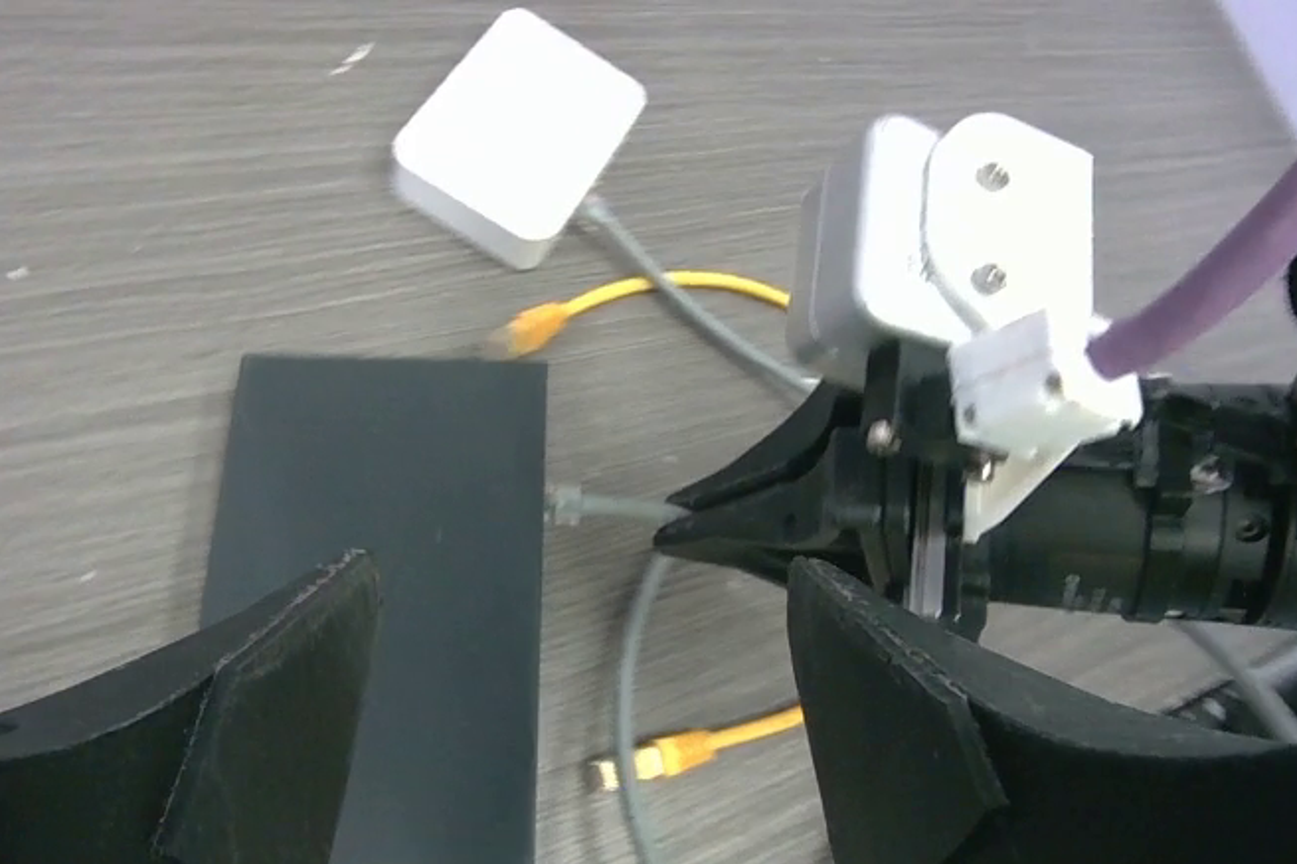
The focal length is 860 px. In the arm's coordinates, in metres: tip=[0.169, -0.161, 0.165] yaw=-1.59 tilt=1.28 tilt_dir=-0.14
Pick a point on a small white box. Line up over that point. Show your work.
Small white box: at (505, 147)
Going straight down, the gripper lands at: (434, 687)
Gap right in the image ≈ 0.012 m
Gap up in the image ≈ 0.207 m
Image right, in the arm's axes = (cos(yaw), sin(yaw)) = (cos(-1.59), sin(-1.59)) = (-0.019, -1.000)
Image up, in the arm's axes = (-sin(yaw), cos(yaw)) = (1.000, -0.019)
Move = gap right * image right + gap up * image up = 0.012 * (-0.019, -1.000) + 0.207 * (1.000, -0.019) = (0.207, -0.016) m
New position = tip + move = (0.169, -0.161) + (0.207, -0.016) = (0.376, -0.177) m
Distance to move = sqrt(0.207^2 + (-0.016)^2) = 0.208 m
Lined up to begin with (within 0.02 m)? 0.208 >= 0.02, so no
